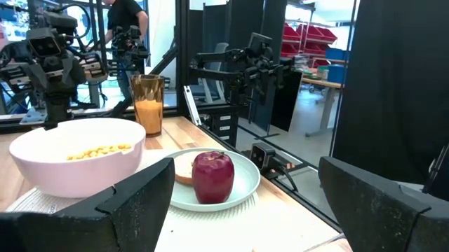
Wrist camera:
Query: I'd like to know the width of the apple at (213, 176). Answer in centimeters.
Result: About 6.3 cm.
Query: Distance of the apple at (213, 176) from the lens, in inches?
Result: About 12.8 in.
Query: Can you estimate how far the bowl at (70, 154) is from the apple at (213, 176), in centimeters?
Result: About 28.6 cm.
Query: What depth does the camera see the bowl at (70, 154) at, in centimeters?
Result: About 41.7 cm.
